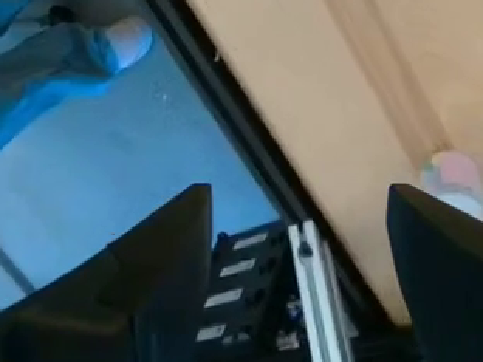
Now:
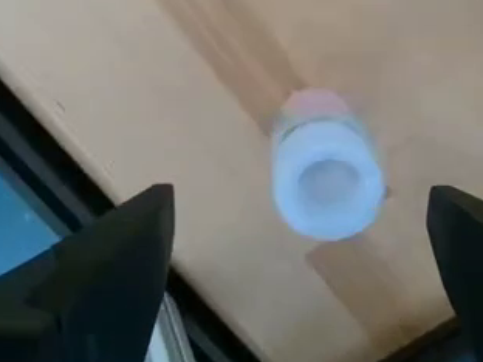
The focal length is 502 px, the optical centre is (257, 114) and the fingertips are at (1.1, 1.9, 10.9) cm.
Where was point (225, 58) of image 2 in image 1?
[400, 118]
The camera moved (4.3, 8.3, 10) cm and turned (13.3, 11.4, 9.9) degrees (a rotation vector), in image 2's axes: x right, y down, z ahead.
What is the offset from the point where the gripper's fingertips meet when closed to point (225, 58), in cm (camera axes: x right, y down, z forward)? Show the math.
In image 1: (400, 118)
Lens distortion: small
Without the rotation = (400, 118) rotated by (-13.3, -11.4, -9.9) degrees = (307, 218)
Parallax in y = 218 - 58 = 160 px
Pixels from centre = 218 - 114 = 104 px
Depth = (focal length · move down - pixels from centre · move ahead) / parallax = (502 · 8.3 - 104 · 10) / 160 = (4166.6 - 1040) / 160 = 3126.6 / 160 = 19.5 cm
Right of the camera = (x - centre x) · depth / focal length = (225 - 257) · 19.5 / 502 = -1.2 cm
Down from the camera = (y - centre y) · depth / focal length = (58 - 114) · 19.5 / 502 = -2.2 cm
From the fingertips = (right, down, depth) - fingertips = (-1.2, -2.2, 19.5) - (1.1, 1.9, 10.9) = (-2.3, -4.1, 8.6) cm
Would closing now pinch that exact spot? no
